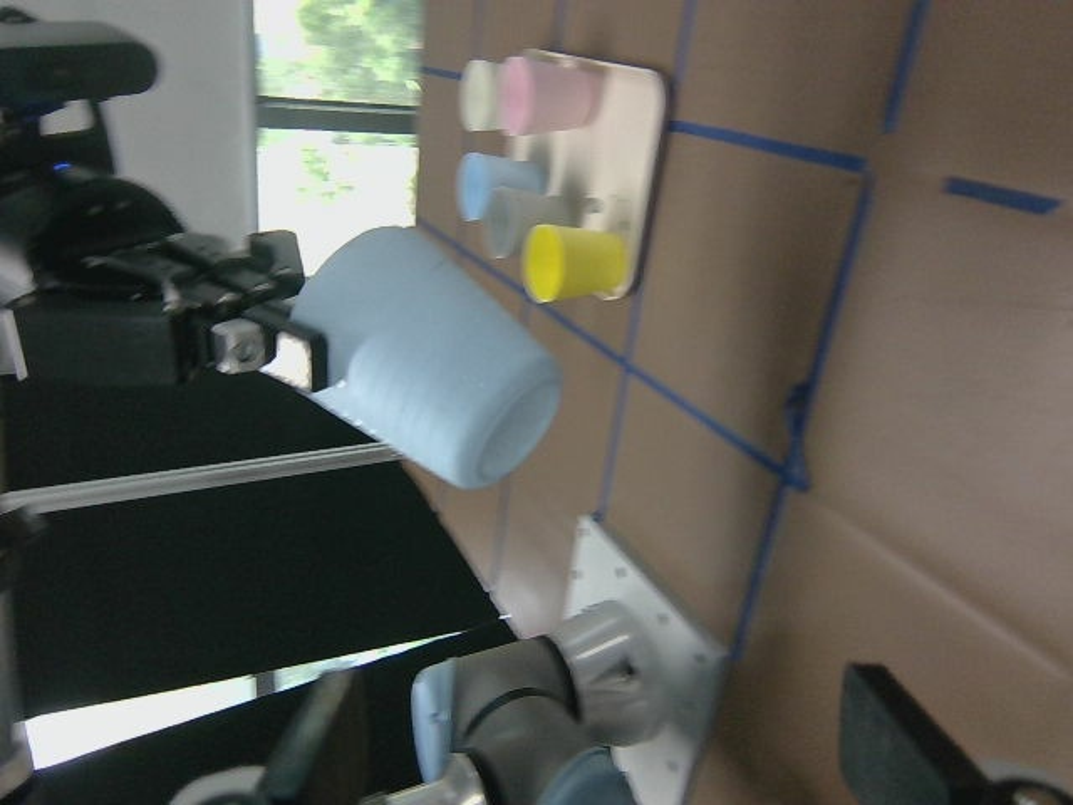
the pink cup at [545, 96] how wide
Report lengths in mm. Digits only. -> 64
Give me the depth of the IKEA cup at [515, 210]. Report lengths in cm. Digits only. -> 82.7
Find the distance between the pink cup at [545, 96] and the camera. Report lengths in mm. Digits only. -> 770
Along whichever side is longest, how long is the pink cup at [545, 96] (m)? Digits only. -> 0.102
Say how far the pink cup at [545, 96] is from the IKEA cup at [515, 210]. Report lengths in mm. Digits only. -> 119
